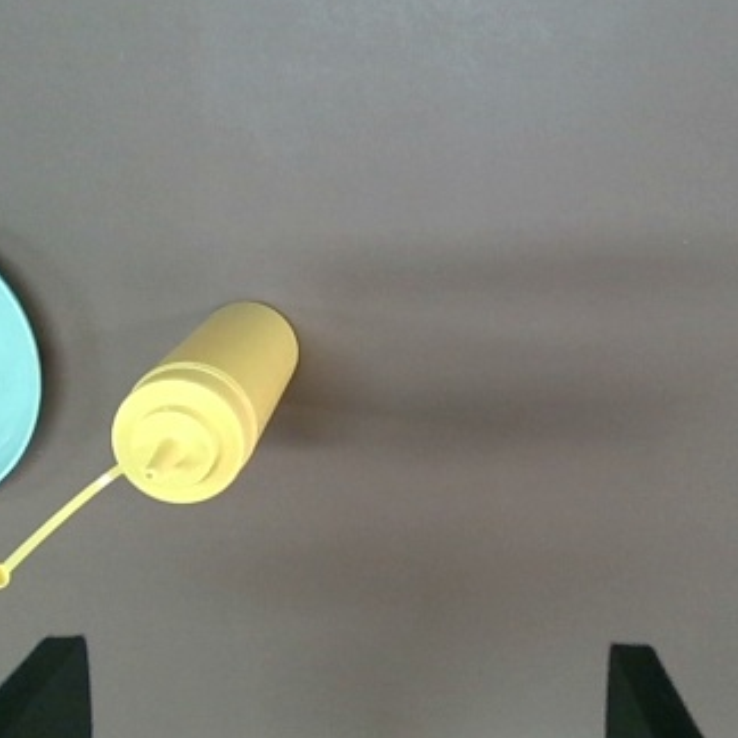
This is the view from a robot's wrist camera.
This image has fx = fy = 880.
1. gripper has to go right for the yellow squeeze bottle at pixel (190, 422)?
No
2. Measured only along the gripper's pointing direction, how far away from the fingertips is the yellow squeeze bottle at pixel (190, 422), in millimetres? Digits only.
228
